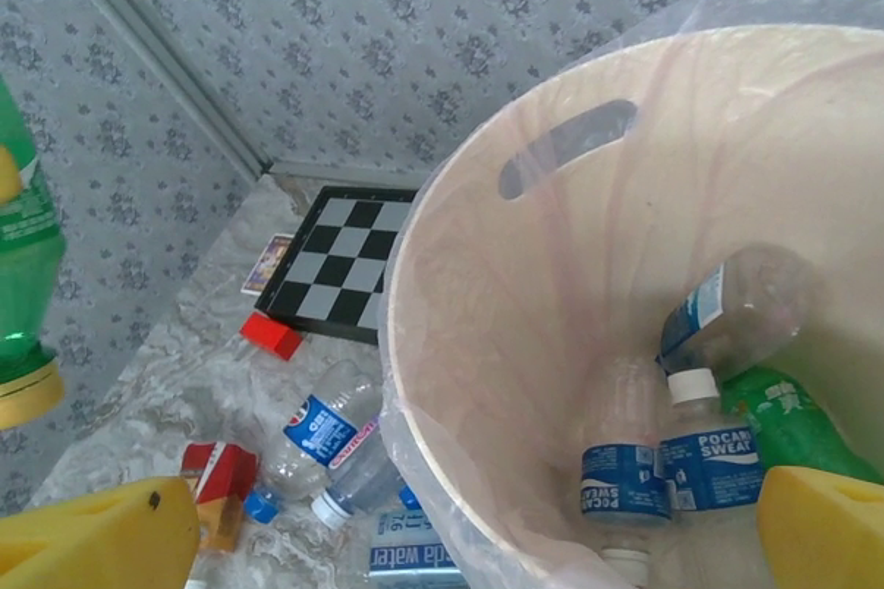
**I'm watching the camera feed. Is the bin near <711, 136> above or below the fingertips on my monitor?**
Above.

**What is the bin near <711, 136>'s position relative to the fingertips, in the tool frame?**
134mm right, 10mm up and 252mm forward.

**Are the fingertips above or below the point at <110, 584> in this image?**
Above.

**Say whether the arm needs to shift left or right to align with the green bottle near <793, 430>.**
right

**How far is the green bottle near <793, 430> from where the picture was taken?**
Roughly 378mm.

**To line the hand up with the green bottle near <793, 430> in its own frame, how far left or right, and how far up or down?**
214mm right and 177mm down.

